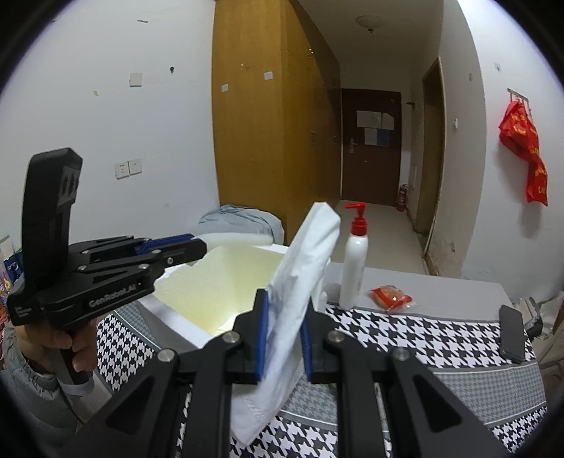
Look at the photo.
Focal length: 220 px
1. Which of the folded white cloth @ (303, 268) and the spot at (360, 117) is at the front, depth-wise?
The folded white cloth @ (303, 268), by the look of it.
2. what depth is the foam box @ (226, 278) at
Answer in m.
Approximately 0.325 m.
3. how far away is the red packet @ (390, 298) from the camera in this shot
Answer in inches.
14.6 in.
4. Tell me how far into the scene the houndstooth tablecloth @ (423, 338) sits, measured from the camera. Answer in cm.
Somewhere near 29.1 cm.
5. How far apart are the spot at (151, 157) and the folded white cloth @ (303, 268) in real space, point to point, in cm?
It comes to 130.2 cm.
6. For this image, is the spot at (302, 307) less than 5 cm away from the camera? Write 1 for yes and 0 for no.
0
